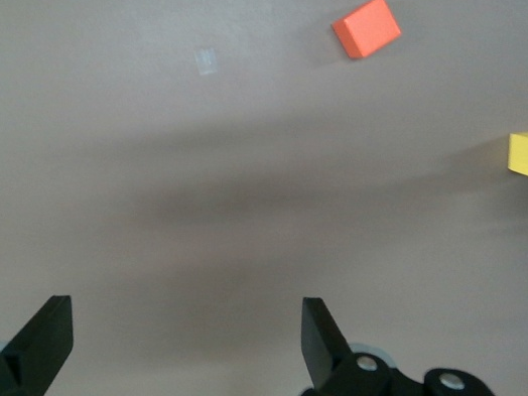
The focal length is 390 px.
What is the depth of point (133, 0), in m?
0.476
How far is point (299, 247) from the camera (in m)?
0.546
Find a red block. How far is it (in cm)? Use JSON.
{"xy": [369, 27], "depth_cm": 43.6}
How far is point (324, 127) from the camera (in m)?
0.509
